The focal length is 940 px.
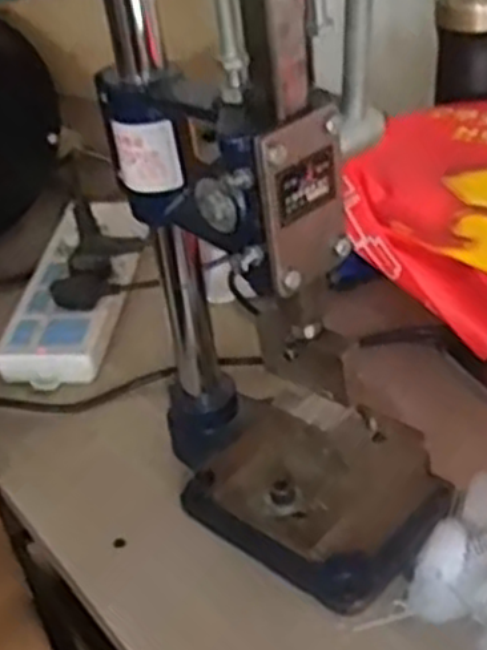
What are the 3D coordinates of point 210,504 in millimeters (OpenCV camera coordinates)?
(-20, 112, 592)

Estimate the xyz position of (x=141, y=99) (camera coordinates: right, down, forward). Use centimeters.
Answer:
(-5.4, -12.1, 50.2)

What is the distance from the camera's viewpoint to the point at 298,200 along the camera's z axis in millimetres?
455

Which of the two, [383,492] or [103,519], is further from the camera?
[103,519]

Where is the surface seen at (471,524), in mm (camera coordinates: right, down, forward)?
(135, 118, 550)

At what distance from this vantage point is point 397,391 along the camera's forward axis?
2.380 ft

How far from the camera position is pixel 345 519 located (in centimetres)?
55.3

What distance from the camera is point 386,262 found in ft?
2.155

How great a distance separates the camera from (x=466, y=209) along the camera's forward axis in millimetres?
661

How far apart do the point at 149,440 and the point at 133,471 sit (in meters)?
0.024

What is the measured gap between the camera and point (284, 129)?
43.2 centimetres

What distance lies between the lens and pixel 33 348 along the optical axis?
2.487ft

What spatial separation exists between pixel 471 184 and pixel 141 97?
0.287m

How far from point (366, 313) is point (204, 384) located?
0.700 feet

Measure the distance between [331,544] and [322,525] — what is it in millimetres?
13

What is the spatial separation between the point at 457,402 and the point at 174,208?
28.5 cm

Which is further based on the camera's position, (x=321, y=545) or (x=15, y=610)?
(x=15, y=610)

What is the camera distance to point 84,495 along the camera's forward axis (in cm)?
66.6

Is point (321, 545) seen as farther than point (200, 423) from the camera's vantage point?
No

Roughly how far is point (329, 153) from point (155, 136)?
11.0cm

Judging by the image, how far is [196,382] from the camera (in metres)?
0.650
